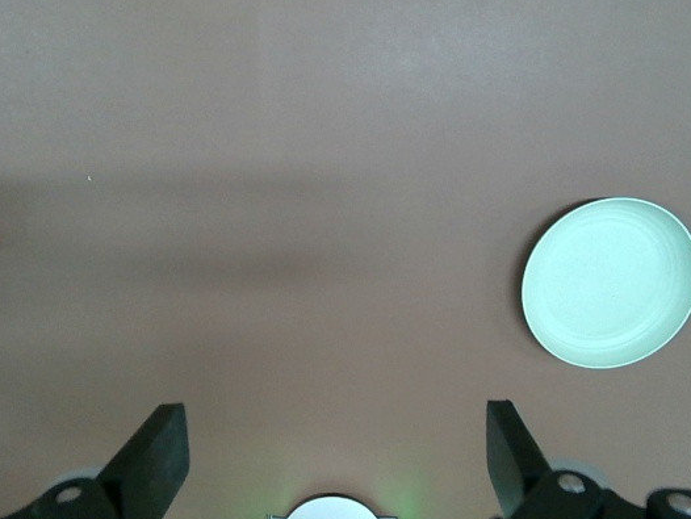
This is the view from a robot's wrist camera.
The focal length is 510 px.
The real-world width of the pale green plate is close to 22 centimeters.
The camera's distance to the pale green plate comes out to 64 centimeters.
